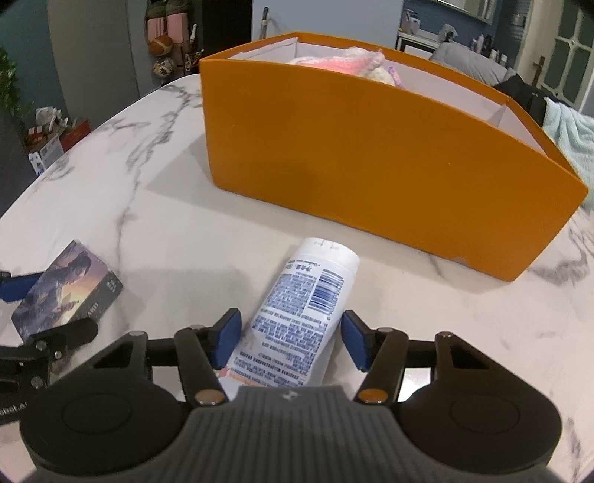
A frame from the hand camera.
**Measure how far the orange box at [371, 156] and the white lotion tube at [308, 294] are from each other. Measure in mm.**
95 millimetres

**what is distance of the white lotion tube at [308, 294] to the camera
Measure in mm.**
143 millimetres

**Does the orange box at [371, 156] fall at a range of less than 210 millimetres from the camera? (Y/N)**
Y

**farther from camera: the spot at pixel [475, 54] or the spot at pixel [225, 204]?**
the spot at pixel [475, 54]

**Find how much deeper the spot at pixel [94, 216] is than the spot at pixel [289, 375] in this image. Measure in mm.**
100 millimetres

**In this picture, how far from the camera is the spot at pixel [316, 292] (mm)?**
144 millimetres

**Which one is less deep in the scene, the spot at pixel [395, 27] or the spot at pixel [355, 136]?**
the spot at pixel [355, 136]

